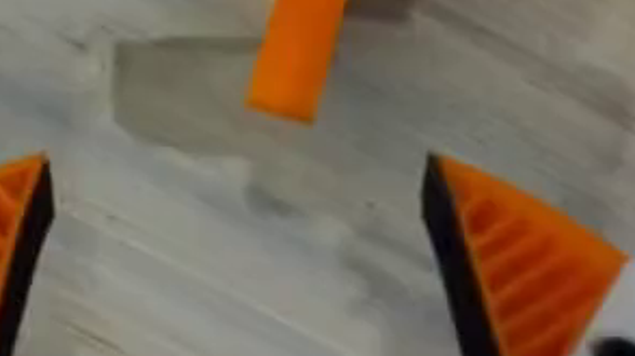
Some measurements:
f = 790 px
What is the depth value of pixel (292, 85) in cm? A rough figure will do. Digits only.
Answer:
22
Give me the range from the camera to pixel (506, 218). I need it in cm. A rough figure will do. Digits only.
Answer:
19
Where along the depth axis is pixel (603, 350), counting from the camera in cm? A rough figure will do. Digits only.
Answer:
16
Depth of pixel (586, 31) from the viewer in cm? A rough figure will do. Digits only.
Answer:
30
